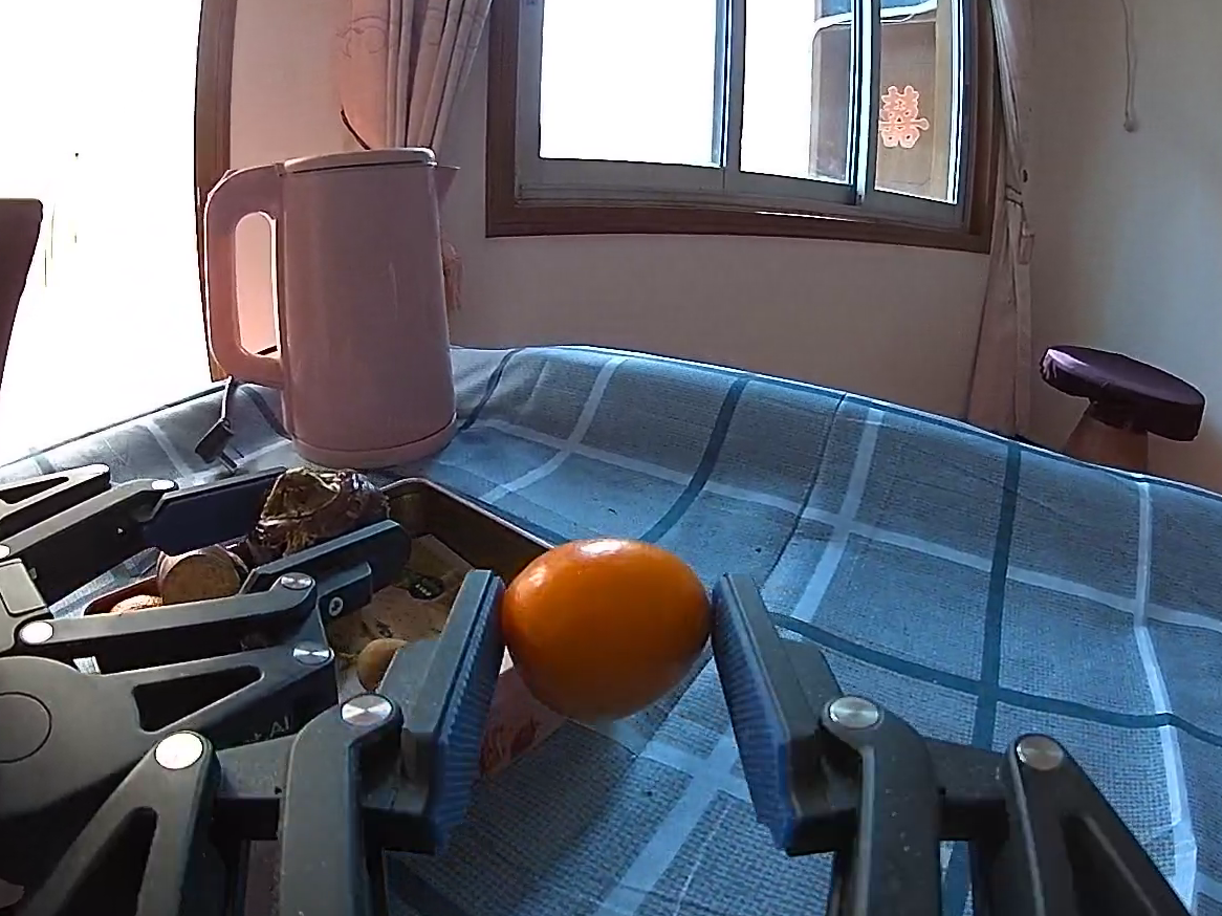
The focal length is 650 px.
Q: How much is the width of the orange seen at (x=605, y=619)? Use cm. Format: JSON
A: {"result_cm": 3.6}
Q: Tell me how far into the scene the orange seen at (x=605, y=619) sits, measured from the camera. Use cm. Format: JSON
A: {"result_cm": 10.5}
